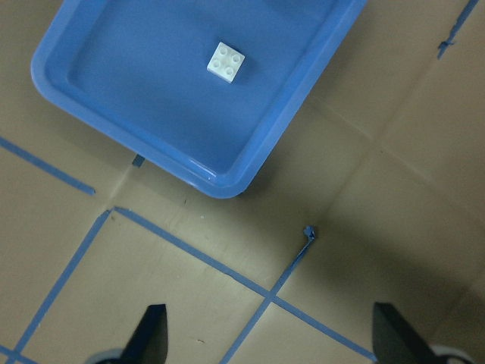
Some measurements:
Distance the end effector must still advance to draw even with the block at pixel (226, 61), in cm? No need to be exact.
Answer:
26
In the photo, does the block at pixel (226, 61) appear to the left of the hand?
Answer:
Yes.
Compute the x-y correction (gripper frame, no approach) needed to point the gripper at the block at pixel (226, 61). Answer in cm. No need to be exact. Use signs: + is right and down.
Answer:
(-3, -17)
